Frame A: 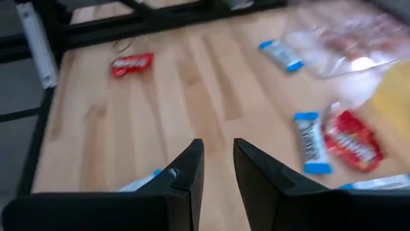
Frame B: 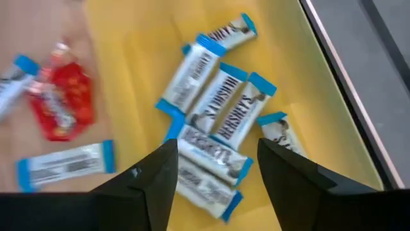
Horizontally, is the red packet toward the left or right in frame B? Left.
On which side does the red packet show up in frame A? Left.
